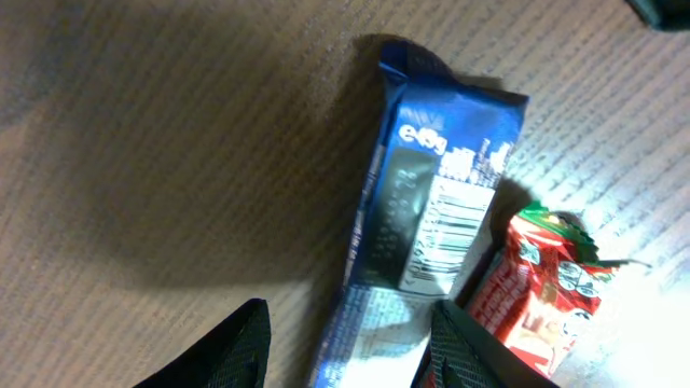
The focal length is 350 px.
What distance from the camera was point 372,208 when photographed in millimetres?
82

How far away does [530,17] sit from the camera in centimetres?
8.8

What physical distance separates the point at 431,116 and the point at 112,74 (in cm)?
8.2

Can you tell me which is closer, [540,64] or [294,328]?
[540,64]

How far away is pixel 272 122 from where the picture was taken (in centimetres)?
9.5

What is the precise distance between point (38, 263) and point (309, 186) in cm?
8.8

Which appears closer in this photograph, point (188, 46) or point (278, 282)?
point (188, 46)

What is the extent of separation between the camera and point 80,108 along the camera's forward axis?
0.093 m

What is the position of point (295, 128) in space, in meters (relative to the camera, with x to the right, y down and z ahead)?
(-0.014, -0.018, 0.096)

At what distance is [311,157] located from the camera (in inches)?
3.87

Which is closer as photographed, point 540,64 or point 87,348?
point 540,64

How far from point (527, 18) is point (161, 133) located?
101mm

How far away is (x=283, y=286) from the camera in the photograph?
4.36 inches

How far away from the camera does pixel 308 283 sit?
4.36 inches

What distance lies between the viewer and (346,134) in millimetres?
96

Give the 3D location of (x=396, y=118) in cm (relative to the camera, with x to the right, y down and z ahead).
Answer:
(1.0, -1.7, 7.6)
